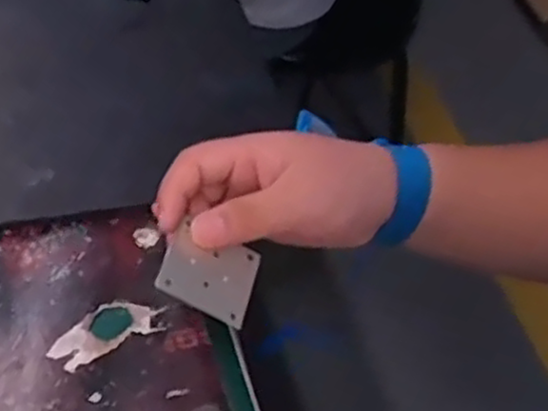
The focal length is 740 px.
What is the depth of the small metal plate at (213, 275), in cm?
34.2
